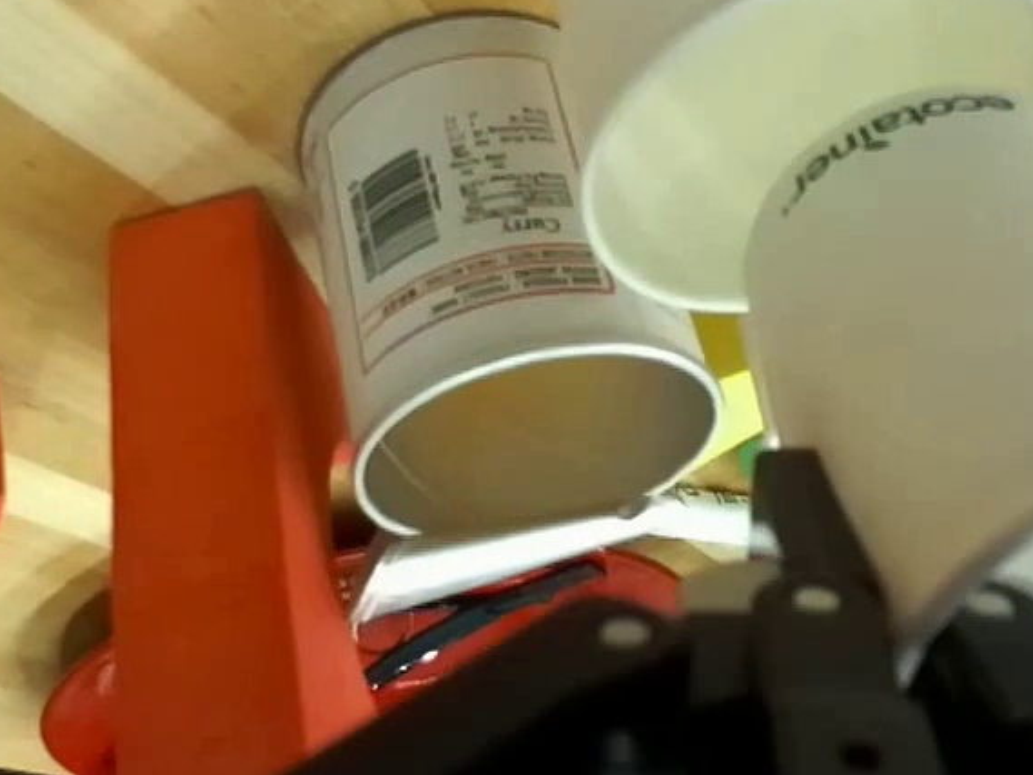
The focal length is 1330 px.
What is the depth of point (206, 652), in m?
0.250
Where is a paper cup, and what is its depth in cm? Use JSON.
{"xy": [543, 327], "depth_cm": 23.7}
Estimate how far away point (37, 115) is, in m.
0.273
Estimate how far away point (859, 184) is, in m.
0.172
